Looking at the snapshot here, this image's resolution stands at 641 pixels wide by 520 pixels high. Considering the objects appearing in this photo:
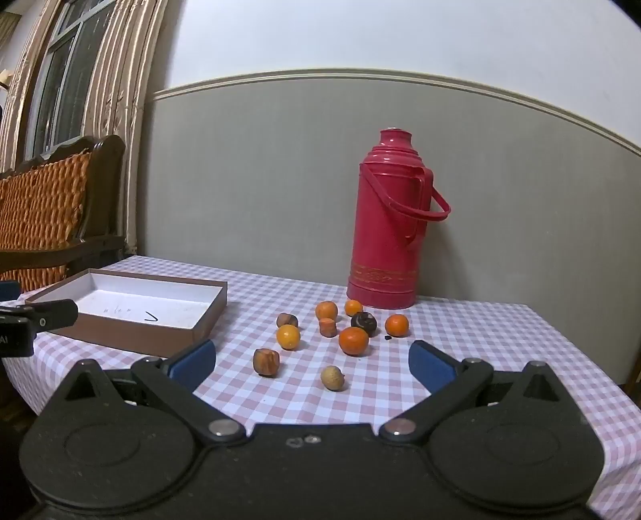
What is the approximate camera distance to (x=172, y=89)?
75.8 cm

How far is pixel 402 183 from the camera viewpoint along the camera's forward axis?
0.532 m

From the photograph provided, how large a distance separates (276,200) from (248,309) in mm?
340

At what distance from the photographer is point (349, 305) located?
0.532 m

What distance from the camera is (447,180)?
0.647m

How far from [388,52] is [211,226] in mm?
700

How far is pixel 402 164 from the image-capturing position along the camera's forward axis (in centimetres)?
52.5

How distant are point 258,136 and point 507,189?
0.661 meters

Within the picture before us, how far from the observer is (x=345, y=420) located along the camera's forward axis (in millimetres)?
268

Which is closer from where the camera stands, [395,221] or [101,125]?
[395,221]

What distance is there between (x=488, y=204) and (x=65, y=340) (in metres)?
0.896

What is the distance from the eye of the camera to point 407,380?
0.340 m

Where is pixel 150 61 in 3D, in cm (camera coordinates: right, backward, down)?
(-55.6, -71.2, -71.3)

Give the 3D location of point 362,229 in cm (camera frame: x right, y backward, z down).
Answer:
(9.8, -59.5, -8.2)

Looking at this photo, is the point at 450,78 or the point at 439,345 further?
the point at 450,78

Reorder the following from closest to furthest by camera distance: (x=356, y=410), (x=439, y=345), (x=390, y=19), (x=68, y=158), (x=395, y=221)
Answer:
(x=356, y=410), (x=439, y=345), (x=395, y=221), (x=390, y=19), (x=68, y=158)

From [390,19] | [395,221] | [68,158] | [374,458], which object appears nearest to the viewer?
[374,458]

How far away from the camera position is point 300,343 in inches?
16.62

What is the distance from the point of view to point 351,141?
26.91 inches

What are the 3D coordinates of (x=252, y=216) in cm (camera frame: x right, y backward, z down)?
(-16.5, -78.3, -14.5)

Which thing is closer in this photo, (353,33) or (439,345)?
(439,345)

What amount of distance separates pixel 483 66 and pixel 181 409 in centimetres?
91.5

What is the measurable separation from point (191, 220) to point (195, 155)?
19.7 cm
